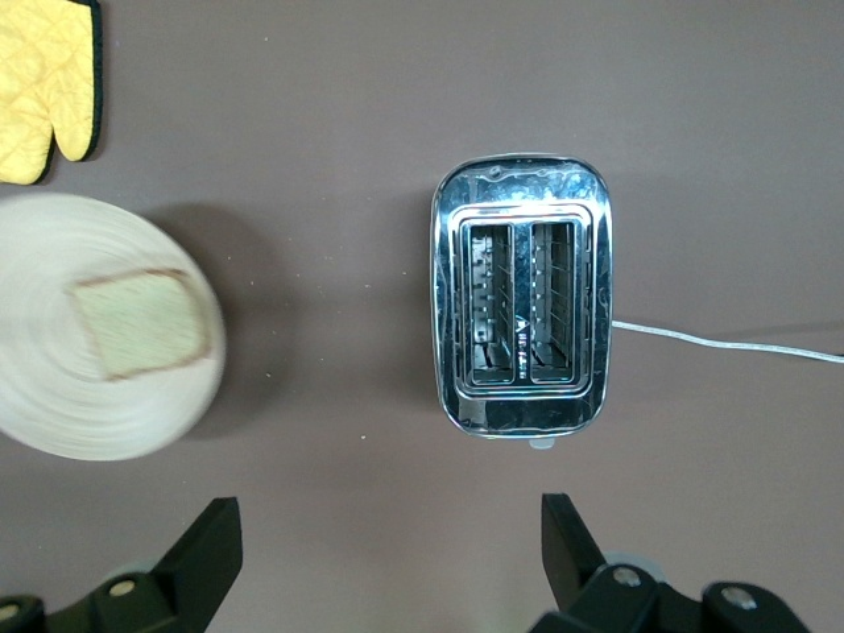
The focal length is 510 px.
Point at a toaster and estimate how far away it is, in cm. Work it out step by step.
Pixel: (521, 310)
Edges: (521, 154), (521, 438)
Apparent size = 438 - 154 = 284 px
Physical size: about 24.6 cm
Distance = focal length * physical size / apparent size = 510 * 24.6 / 284 = 44.2 cm
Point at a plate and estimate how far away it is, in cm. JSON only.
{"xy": [79, 409], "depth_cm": 63.4}
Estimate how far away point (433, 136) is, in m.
0.59
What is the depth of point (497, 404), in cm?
45.2
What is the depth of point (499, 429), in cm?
45.7
